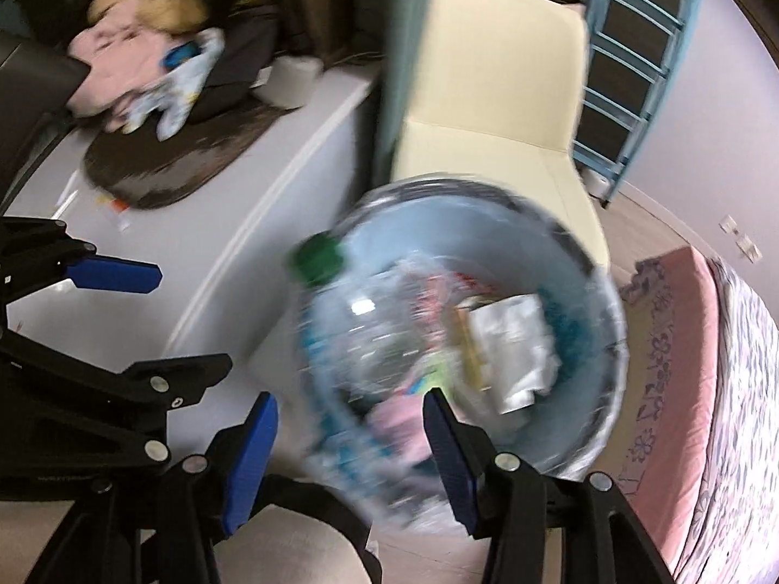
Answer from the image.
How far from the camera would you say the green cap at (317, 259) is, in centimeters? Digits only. 18.7
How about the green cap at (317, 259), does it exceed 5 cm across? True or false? False
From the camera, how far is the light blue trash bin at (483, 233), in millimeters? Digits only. 288
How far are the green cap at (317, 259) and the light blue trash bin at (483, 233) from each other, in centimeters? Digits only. 18.2
